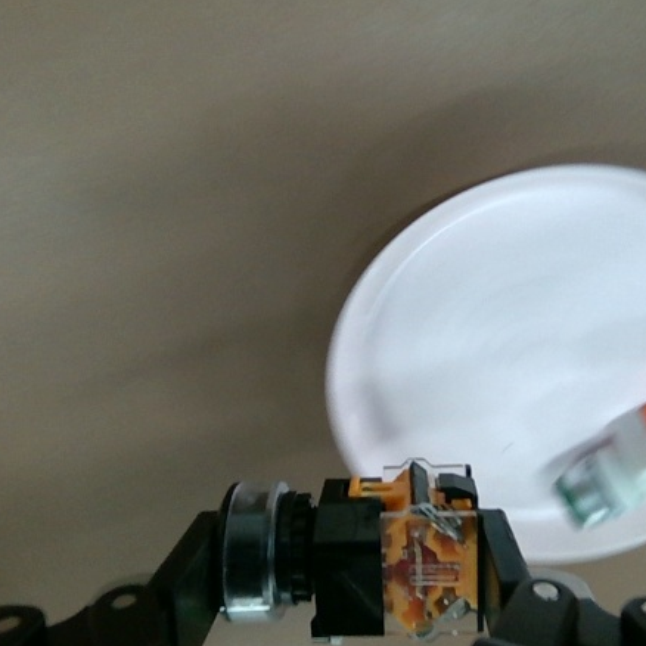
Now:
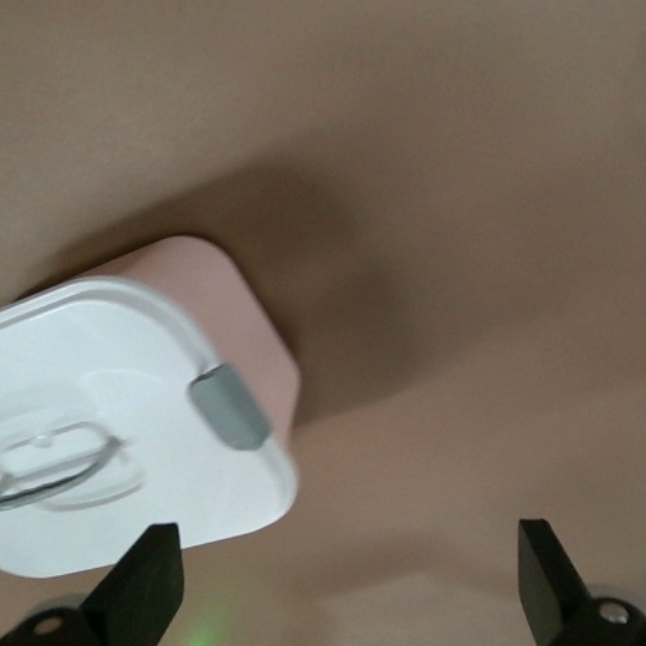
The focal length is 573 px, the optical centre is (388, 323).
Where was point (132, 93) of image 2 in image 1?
out of view
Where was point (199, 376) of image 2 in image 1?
out of view
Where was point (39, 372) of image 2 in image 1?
out of view
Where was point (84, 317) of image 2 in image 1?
out of view
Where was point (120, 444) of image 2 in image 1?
out of view
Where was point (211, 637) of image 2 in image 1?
out of view
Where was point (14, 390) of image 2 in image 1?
out of view
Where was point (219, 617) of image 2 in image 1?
out of view
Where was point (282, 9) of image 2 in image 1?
out of view
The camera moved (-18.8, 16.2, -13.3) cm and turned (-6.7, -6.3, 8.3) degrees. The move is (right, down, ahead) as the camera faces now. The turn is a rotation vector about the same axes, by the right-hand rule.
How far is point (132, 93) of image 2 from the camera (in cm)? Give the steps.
In image 1: out of view, so can't triangulate
Estimated depth ≈ 43.4 cm
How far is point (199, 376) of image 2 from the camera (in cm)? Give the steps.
In image 1: out of view, so can't triangulate
Estimated depth ≈ 37.1 cm
